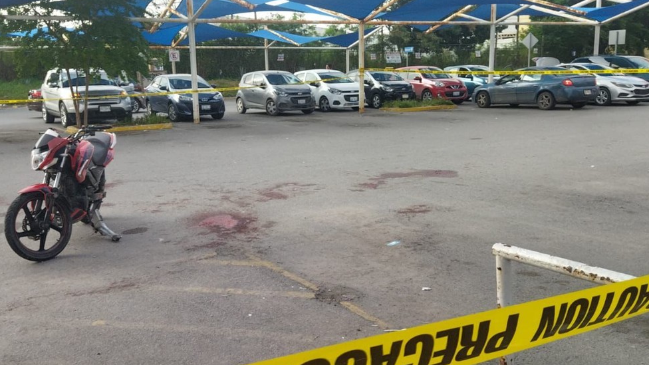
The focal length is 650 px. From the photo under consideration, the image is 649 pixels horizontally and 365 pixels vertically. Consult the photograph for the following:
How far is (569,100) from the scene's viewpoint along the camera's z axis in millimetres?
21753

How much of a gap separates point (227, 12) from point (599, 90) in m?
13.7

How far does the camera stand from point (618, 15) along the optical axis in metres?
26.6

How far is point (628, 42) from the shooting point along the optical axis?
147 feet

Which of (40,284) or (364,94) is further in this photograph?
(364,94)

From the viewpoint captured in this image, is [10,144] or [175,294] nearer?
[175,294]

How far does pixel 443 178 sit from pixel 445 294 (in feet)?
16.7

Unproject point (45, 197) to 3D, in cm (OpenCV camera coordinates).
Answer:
(-268, 14, 612)

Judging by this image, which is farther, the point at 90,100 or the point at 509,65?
the point at 509,65

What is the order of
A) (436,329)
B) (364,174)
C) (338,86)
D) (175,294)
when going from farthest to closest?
(338,86) → (364,174) → (175,294) → (436,329)

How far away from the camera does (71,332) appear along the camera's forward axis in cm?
440

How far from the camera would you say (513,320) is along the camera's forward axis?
251 centimetres

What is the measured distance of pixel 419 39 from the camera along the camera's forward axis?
45724mm

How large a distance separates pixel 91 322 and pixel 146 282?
2.88 ft

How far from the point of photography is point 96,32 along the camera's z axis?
689 inches

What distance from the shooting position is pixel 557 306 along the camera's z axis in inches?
102

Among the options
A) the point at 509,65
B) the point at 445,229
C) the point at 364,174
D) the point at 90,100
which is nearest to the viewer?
the point at 445,229

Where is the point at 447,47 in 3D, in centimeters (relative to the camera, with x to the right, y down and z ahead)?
(868, -951, 4653)

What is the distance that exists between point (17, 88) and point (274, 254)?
121ft

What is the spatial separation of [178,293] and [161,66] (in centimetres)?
2936

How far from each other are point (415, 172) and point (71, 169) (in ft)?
18.8

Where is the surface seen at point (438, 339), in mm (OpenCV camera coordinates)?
(402, 555, 2300)

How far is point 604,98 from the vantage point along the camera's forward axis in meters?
23.6
